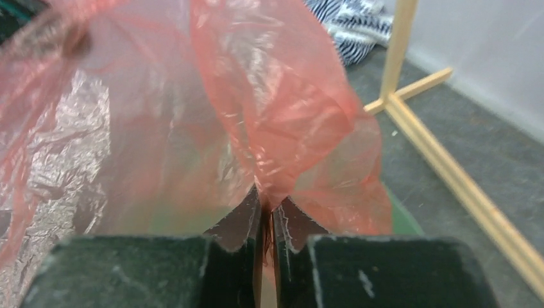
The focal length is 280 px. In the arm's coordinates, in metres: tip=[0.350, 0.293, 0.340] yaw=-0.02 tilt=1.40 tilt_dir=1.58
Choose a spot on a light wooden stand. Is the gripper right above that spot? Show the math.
Light wooden stand: pixel (512, 244)
Going straight down, the gripper lands at: (310, 266)
Gap right in the picture ≈ 0.269 m
Gap up in the picture ≈ 0.014 m
Picture right, in the arm's axes = (cos(yaw), sin(yaw)) = (cos(-0.02), sin(-0.02)) = (1.000, -0.020)
Picture up, in the arm's axes = (-sin(yaw), cos(yaw)) = (0.020, 1.000)
Move = gap right × picture right + gap up × picture up = 0.269 × (1.000, -0.020) + 0.014 × (0.020, 1.000) = (0.269, 0.009) m
Goal = tip + move = (0.350, 0.293) + (0.269, 0.009) = (0.619, 0.302) m
Distance to move = √(0.269² + 0.009²) = 0.269 m
Lined up (within 0.02 m)? 0.269 ≥ 0.02, so no
